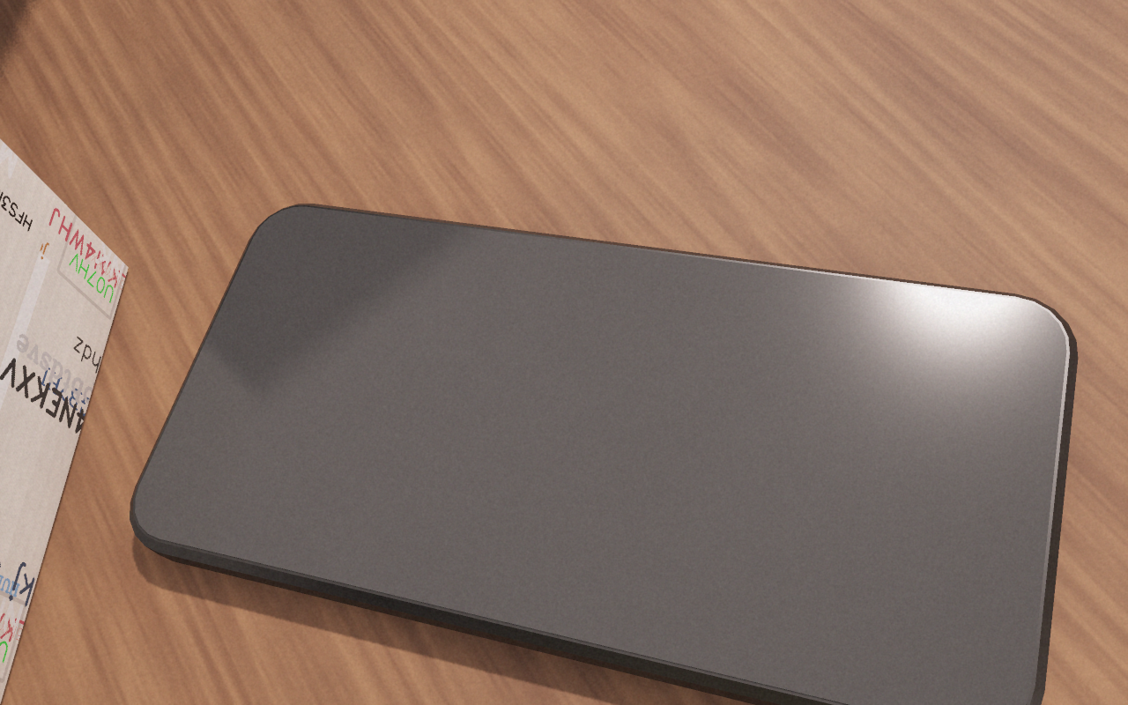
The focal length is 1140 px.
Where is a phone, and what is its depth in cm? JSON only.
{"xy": [632, 456], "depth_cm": 19.0}
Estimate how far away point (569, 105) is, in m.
0.239
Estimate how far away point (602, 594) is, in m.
0.180
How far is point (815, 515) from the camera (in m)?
0.179
